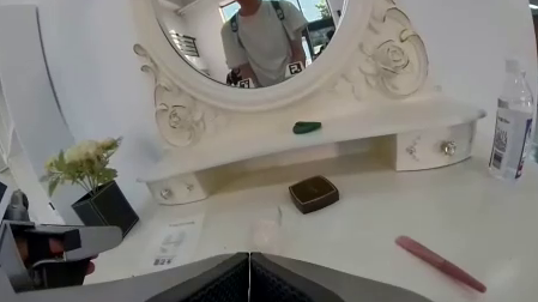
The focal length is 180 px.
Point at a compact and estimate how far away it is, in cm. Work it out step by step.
Position in the image: (314, 193)
Edges: (293, 202), (333, 185)
Span in the image = √((333 - 293)² + (202 - 185)²) = 43 px
Actual span ≈ 6.9 cm
Distance from the camera = focal length · actual span / span in the image = 180 · 6.9 / 43 = 28.9 cm
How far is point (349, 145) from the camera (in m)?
0.375
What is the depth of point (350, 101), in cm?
33.9
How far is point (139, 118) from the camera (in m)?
0.486
